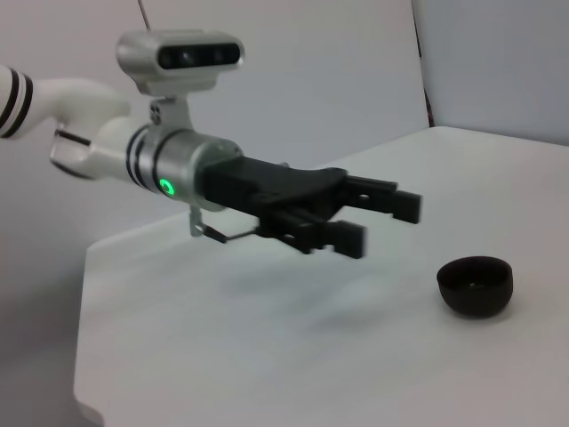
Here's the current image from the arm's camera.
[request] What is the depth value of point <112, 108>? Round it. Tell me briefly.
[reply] Around 48 cm.
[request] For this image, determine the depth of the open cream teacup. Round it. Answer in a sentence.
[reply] I'd need a view that shows the open cream teacup, and this one doesn't.
